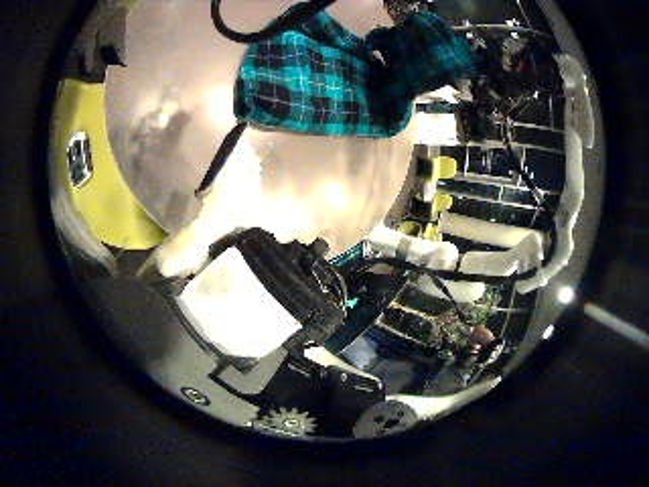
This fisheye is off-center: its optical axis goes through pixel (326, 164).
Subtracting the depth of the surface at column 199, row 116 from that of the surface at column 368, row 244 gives 38 cm.
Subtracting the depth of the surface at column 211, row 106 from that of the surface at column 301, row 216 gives 11 cm.
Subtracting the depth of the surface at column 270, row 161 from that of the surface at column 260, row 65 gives -5 cm.
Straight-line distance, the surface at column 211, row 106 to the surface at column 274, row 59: 10 cm.
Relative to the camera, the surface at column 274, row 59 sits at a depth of 18 cm.
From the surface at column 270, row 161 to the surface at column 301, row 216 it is 11 cm.
